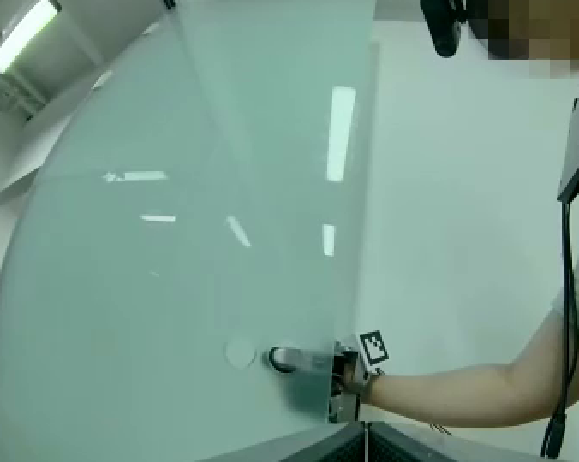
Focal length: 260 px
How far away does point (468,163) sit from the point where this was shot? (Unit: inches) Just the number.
24.1
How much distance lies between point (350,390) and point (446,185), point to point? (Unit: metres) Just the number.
0.560
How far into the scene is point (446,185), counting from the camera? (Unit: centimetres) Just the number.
60.4
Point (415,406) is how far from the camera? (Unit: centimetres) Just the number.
26.6
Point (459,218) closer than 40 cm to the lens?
No
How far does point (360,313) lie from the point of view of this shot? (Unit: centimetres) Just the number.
52.9
